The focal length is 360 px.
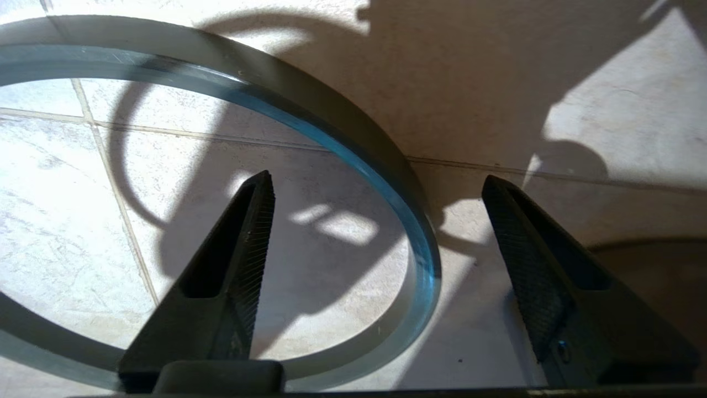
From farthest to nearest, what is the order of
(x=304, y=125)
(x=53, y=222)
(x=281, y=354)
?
(x=281, y=354) → (x=53, y=222) → (x=304, y=125)

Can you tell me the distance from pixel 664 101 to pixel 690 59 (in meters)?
0.02

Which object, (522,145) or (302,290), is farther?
(302,290)

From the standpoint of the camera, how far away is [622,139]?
0.15m

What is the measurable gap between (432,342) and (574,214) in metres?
0.13

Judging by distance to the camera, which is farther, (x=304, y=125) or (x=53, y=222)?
(x=53, y=222)

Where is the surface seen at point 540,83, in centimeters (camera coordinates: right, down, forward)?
(7.1, -4.5, 13.4)

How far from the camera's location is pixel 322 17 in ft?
0.38

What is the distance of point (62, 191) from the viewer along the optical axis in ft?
0.52

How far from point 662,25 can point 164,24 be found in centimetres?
16.9

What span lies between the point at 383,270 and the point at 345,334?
0.187ft

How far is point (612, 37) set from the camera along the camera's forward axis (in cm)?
12.3

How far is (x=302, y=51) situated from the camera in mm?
123

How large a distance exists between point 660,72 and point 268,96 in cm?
14.5

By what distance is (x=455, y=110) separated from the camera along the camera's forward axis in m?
0.14

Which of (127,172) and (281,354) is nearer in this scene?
(127,172)

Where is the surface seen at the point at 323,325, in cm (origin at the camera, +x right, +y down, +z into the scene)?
(-1.9, 7.9, 22.5)

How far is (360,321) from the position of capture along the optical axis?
22.0cm

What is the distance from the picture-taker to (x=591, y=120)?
0.474ft

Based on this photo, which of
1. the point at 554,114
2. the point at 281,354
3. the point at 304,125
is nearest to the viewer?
the point at 304,125

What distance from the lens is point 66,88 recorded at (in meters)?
0.13

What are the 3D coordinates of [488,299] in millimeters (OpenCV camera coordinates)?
(83, 61, 218)

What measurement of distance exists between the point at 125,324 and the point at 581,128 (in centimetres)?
26.6
